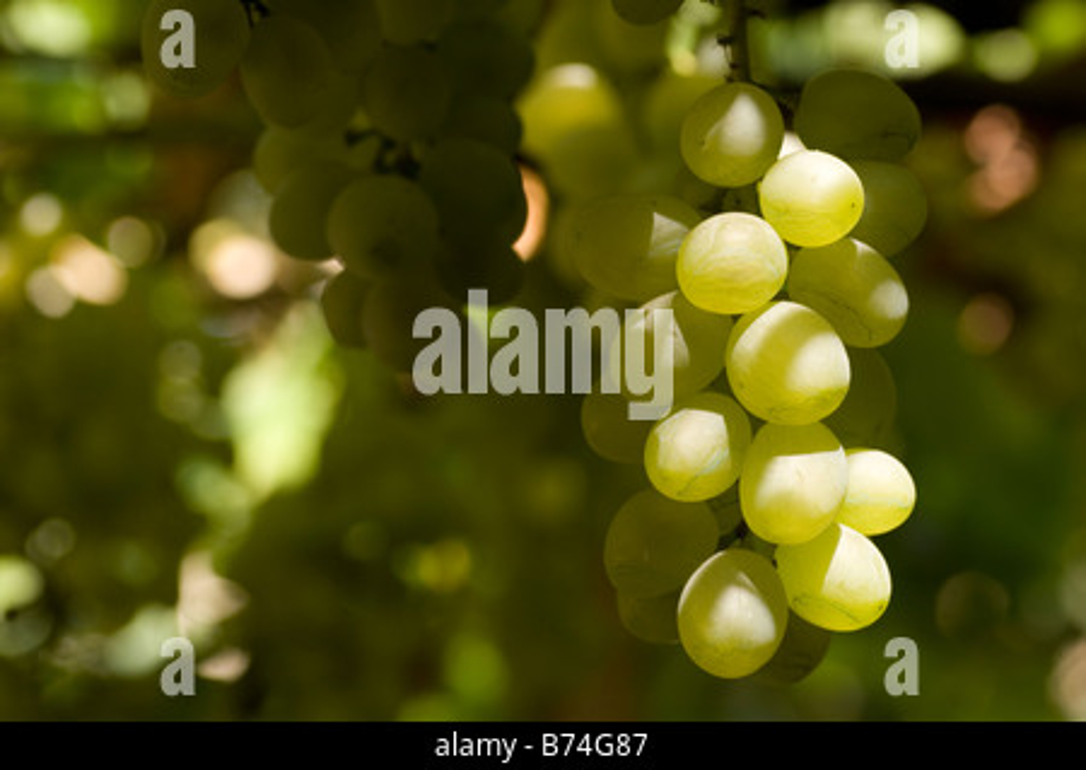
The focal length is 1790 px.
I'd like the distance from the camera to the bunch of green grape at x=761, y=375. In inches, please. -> about 11.2 inches
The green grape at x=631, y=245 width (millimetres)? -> about 18 millimetres
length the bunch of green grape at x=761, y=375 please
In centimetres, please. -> about 9.8 centimetres
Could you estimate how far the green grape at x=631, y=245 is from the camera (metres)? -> about 0.303 metres
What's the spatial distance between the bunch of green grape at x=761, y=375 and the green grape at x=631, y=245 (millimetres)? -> about 35 millimetres
